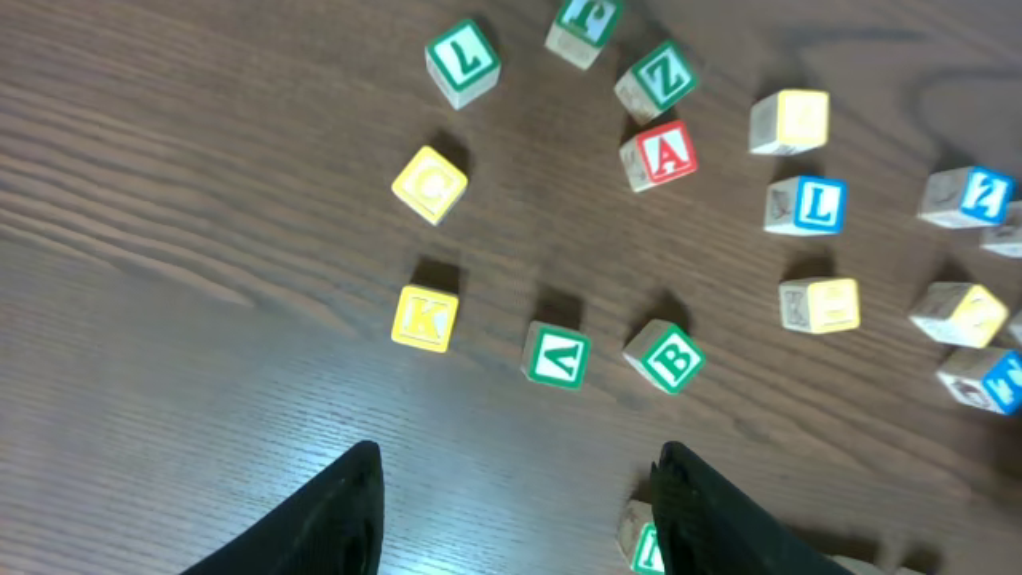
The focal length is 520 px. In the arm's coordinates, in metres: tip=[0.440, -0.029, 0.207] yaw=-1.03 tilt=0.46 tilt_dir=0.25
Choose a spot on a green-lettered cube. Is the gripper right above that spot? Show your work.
Green-lettered cube: at (642, 542)
Spot straight below the gripper: (462, 337)
Offset right in the image ≈ 0.103 m
Offset up in the image ≈ -0.114 m
Image right, in the arm's axes = (cos(yaw), sin(yaw)) = (cos(-1.03), sin(-1.03)) = (0.515, -0.857)
Image up, in the arm's axes = (-sin(yaw), cos(yaw)) = (0.857, 0.515)
Move = offset right × image right + offset up × image up = 0.103 × (0.515, -0.857) + (-0.114) × (0.857, 0.515) = (-0.045, -0.147) m
New position = tip + move = (0.440, -0.029) + (-0.045, -0.147) = (0.395, -0.176) m
Distance to move = √((-0.045)² + (-0.147)²) = 0.154 m
Lined up (within 0.02 m)? 0.154 ≥ 0.02, so no
